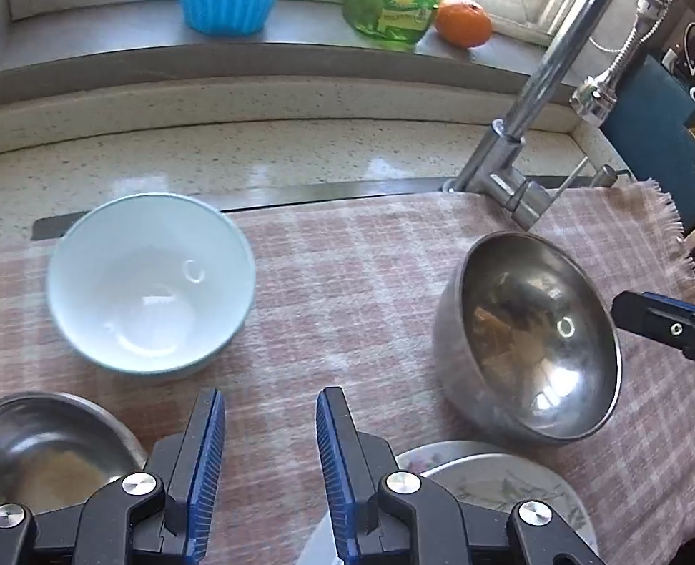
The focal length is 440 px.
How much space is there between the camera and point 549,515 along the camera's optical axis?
0.228 feet

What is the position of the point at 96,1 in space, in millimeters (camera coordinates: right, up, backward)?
(-245, 297, -332)

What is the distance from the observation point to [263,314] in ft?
0.920

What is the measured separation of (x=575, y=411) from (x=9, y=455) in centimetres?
33.0

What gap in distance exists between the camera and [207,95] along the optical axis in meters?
0.371

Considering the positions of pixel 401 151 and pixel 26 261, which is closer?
pixel 26 261

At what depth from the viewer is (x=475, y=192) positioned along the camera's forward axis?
0.412 m

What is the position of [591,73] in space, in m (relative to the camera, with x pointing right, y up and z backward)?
(0.410, 0.329, -0.575)

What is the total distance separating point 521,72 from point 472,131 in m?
0.114

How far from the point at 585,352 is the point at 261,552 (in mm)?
248

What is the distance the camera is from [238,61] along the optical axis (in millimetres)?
366

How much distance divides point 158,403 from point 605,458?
357mm

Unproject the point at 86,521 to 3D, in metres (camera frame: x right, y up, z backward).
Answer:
(-0.043, -0.042, -0.058)

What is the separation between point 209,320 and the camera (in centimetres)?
23.4

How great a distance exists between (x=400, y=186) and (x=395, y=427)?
248 millimetres

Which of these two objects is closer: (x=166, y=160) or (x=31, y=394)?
(x=31, y=394)

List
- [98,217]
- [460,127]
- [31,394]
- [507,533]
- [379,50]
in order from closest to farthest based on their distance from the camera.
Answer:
[507,533]
[31,394]
[98,217]
[379,50]
[460,127]

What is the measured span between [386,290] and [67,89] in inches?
12.89

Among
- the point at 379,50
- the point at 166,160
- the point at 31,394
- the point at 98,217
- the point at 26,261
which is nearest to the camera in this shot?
the point at 31,394

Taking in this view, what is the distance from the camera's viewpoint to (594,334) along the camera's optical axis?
0.928 ft

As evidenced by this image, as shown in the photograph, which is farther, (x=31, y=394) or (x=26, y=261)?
(x=26, y=261)

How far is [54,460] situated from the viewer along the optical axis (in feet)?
0.562

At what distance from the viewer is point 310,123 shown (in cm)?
44.5
